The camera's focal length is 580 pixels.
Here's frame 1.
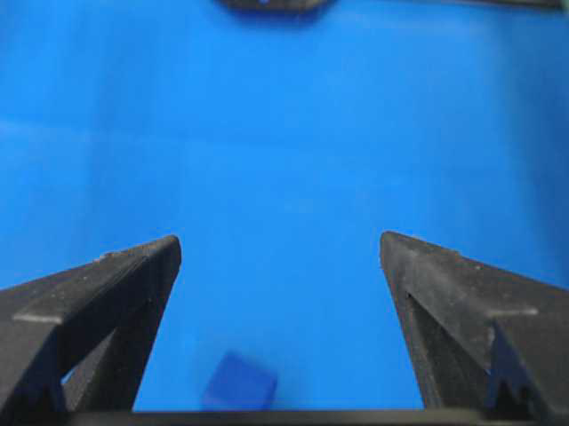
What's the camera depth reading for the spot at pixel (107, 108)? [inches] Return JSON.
{"value_in": 21.6}
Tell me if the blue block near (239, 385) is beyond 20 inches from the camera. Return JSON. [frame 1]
{"value": false}
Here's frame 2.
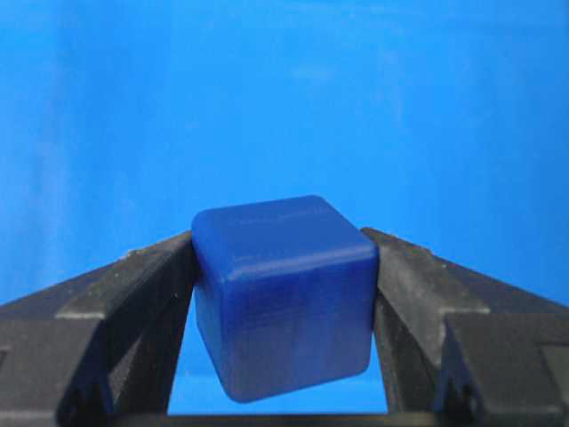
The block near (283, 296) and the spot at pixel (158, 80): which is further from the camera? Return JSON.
{"value": "spot at pixel (158, 80)"}
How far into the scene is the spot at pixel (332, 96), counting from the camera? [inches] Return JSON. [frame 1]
{"value_in": 22.9}
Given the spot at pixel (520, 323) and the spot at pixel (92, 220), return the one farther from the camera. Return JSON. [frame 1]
{"value": "spot at pixel (92, 220)"}
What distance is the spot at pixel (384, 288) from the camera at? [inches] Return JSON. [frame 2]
{"value_in": 5.0}
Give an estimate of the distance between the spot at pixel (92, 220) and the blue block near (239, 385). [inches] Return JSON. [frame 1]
{"value_in": 7.9}
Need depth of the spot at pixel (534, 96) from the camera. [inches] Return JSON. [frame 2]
{"value_in": 16.6}
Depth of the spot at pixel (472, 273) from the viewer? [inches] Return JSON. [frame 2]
{"value_in": 4.4}
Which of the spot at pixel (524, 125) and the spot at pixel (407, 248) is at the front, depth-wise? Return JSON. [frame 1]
{"value": "spot at pixel (407, 248)"}
